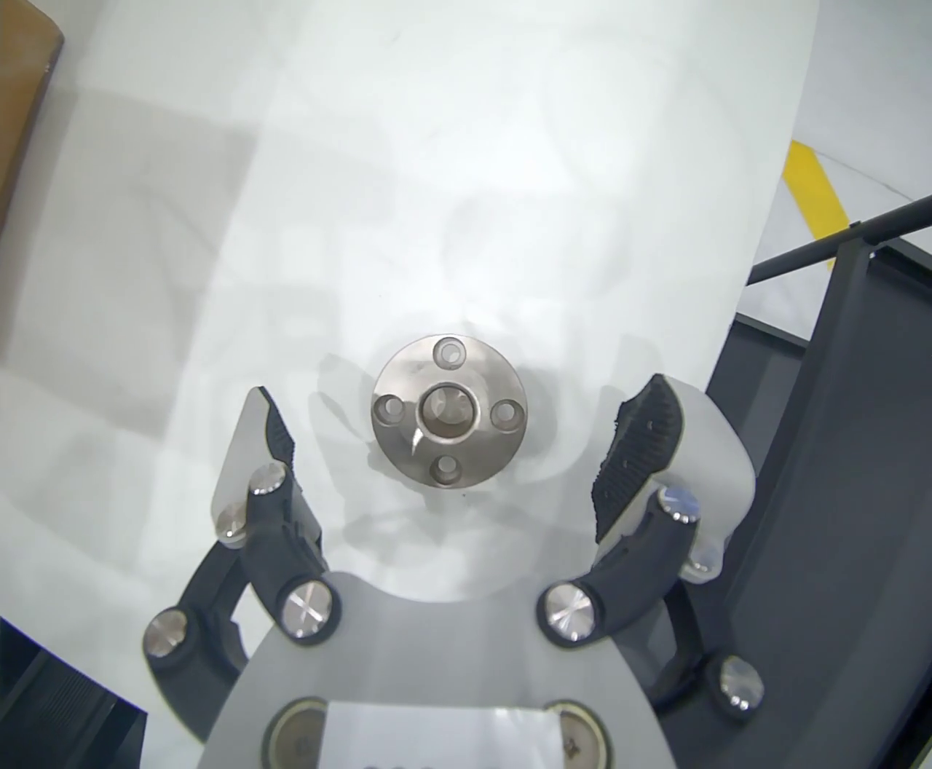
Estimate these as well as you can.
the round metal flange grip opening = 5.6 cm
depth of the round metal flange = 12.5 cm
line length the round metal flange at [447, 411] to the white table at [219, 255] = 12.4 cm
